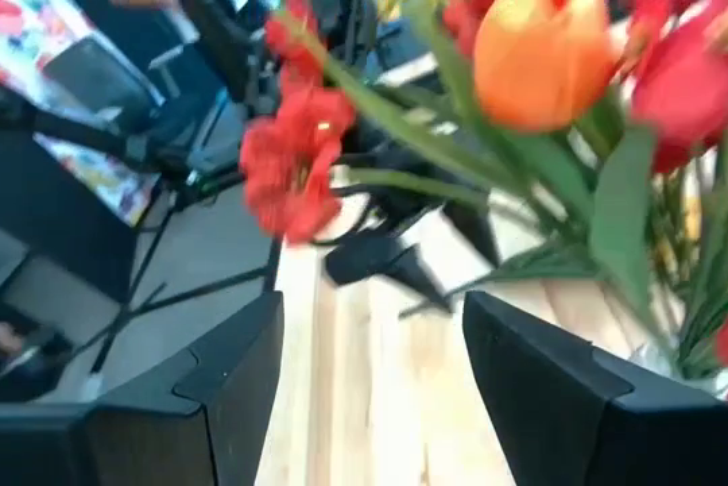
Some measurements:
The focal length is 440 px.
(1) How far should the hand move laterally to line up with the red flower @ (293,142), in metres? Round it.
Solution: 0.04 left
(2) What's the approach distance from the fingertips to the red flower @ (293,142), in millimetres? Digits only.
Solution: 193
